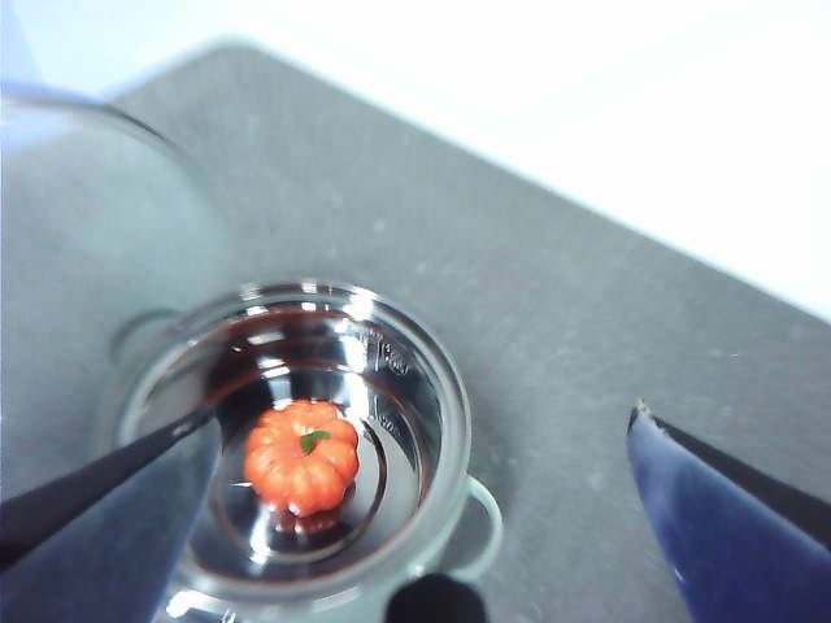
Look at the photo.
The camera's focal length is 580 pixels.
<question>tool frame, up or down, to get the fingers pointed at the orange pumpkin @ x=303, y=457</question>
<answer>Move down.</answer>
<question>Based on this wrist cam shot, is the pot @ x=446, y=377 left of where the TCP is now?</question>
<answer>nope</answer>
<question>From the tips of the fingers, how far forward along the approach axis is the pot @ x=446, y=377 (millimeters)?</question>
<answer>Approximately 257 mm.</answer>
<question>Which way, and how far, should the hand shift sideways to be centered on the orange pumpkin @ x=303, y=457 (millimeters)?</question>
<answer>Something like 82 mm left.</answer>
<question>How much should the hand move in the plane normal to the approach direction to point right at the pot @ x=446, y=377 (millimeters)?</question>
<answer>It's 15 mm right and 124 mm down in the gripper's frame.</answer>
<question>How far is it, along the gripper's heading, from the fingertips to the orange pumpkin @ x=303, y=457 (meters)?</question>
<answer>Approximately 0.218 m.</answer>
